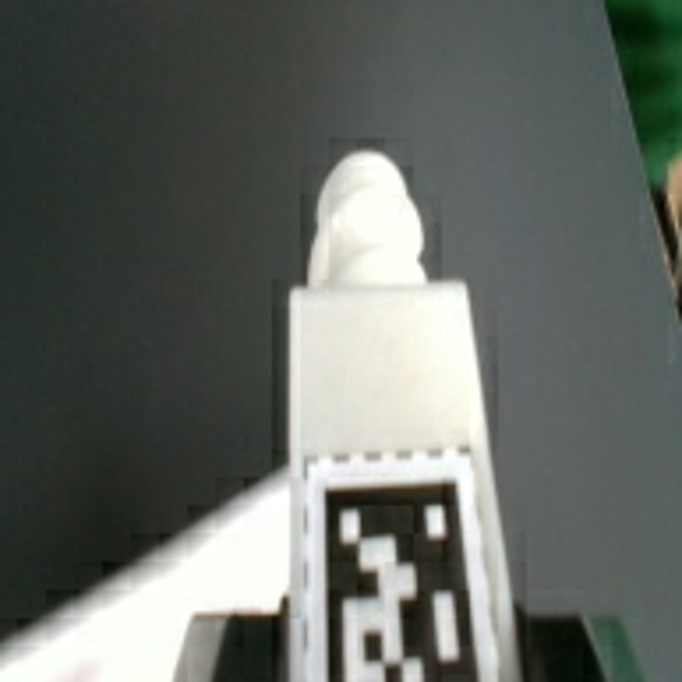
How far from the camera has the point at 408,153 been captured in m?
0.245

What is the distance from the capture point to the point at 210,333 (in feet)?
0.703

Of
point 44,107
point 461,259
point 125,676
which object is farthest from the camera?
point 461,259

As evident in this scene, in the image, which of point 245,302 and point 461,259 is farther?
point 461,259

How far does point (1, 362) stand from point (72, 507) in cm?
3.7

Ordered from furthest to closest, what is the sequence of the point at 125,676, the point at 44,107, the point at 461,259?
the point at 461,259
the point at 44,107
the point at 125,676

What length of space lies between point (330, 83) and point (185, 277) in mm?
77

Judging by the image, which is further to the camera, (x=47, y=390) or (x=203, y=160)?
(x=203, y=160)

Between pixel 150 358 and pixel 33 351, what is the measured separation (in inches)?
1.50

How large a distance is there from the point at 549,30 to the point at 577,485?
0.125 metres

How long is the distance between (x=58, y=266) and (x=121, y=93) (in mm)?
44

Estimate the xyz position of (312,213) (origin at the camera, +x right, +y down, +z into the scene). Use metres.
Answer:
(-0.012, -0.029, 0.230)

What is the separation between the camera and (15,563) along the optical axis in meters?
0.190

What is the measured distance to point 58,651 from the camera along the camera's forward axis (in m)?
0.188

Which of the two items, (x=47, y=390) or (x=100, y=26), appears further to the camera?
(x=100, y=26)

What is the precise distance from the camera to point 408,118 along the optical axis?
247 millimetres

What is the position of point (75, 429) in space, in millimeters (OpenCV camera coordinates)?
(-93, 18, 200)

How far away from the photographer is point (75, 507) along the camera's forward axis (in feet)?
0.647

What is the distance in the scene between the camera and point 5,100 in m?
0.209

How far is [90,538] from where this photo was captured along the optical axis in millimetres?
197

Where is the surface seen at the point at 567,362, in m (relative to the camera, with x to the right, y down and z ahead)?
(0.104, 0.005, 0.253)

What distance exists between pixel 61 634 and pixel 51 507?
0.024 metres

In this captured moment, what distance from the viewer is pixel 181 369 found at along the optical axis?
211mm
